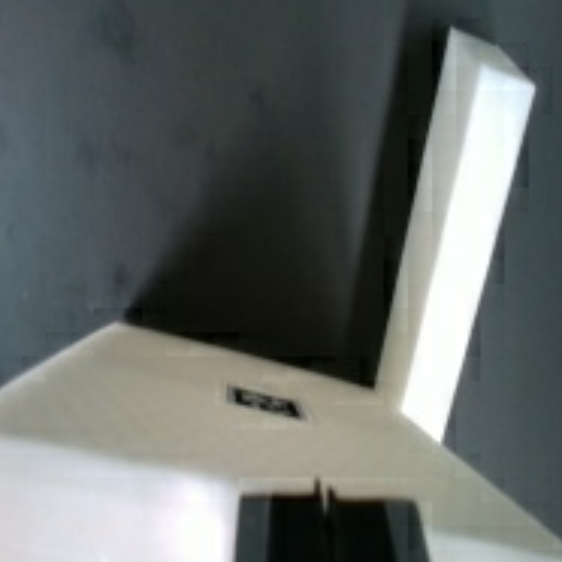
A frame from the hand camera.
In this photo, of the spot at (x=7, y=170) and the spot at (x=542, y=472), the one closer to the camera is the spot at (x=7, y=170).
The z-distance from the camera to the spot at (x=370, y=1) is 179 mm.
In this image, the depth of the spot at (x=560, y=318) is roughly 220 mm.
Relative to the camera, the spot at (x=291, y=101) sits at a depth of 188 mm.
